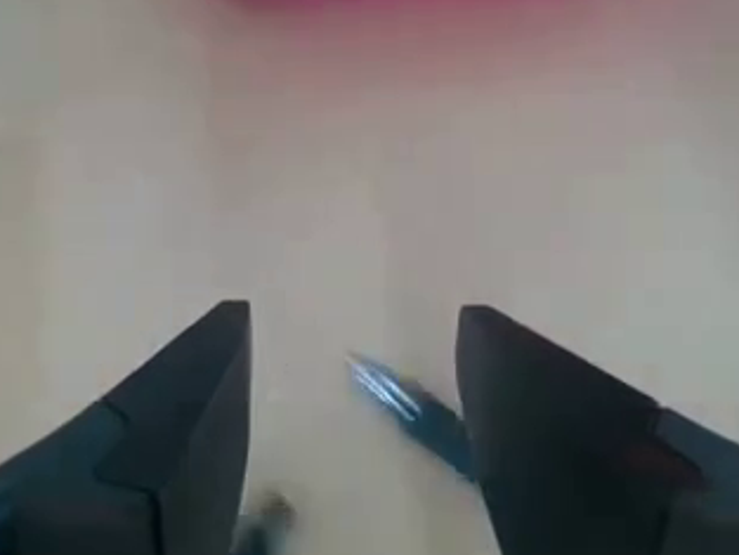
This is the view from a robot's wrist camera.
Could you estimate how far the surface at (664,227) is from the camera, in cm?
21.1 cm

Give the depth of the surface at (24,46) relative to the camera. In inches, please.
8.7 in

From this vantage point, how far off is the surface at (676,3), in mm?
228 mm

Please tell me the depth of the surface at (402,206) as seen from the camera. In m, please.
0.211 m

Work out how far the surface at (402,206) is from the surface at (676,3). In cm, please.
10.2 cm

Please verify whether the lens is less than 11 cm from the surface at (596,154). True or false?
False

